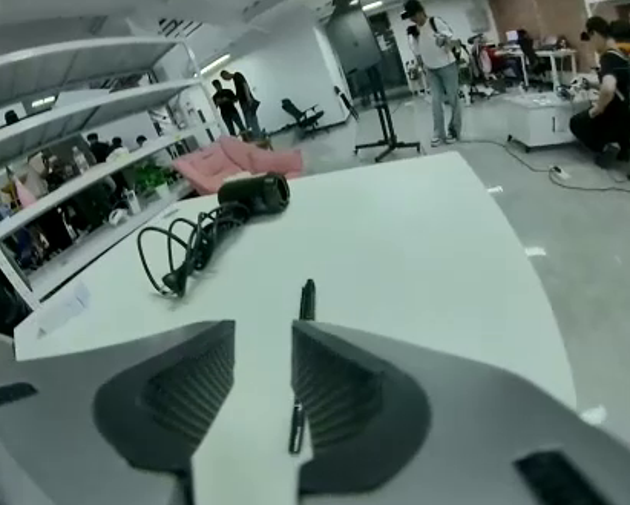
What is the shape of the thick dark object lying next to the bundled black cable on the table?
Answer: Roughly cylindrical
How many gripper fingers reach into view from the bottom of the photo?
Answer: Two
Can you tell if pixel (238, 86) is more than 300 in away from the camera?
Answer: No.
Distance of pixel (448, 135) from the lens? I need it in inches.
Answer: 99 in.
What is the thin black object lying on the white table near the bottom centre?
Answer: A pen
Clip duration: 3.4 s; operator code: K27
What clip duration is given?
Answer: 3.4 s
Between the pen at (307, 301) and pixel (131, 17), which is nearer the lens?
Answer: The pen at (307, 301).
Note to self: check how much farther pixel (170, 99) is from the camera than pixel (411, 267). I need it in inches.
Answer: 56 in.
